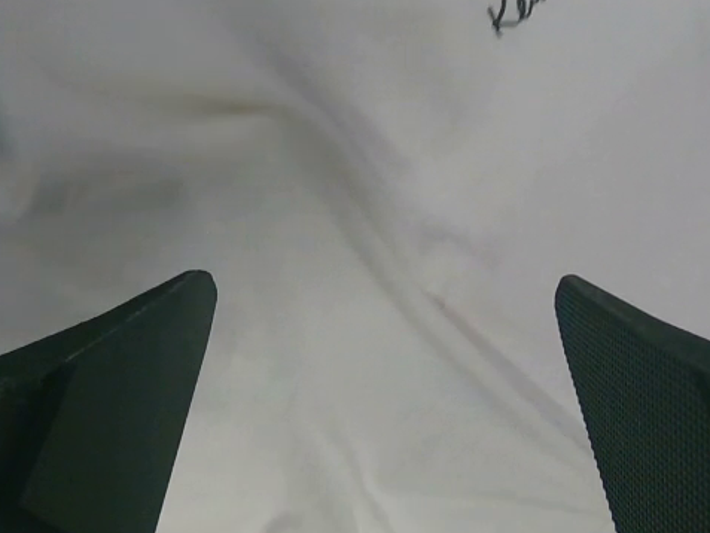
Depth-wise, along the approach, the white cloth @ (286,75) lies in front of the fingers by 2.0 inches.
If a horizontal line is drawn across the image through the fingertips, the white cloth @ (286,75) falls above it.
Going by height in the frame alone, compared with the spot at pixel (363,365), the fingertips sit higher.
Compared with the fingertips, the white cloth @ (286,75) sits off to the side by 1.0 inches left.
